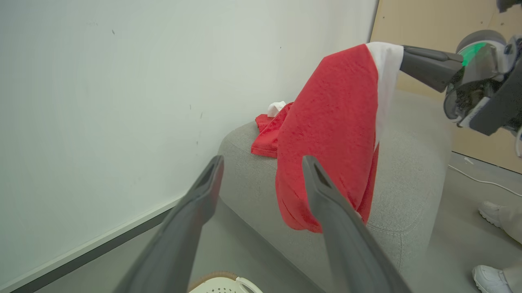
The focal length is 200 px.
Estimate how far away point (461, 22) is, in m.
0.85
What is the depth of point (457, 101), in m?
0.21
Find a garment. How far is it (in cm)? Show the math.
Location: (330, 130)
Edges: (282, 123), (378, 143)
Apparent span = sqrt((378 - 282)^2 + (143 - 123)^2) = 98 px
Physical span: about 10.8 cm
Depth = focal length * physical span / apparent span = 200 * 10.8 / 98 = 22.0 cm
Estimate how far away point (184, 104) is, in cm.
60.7
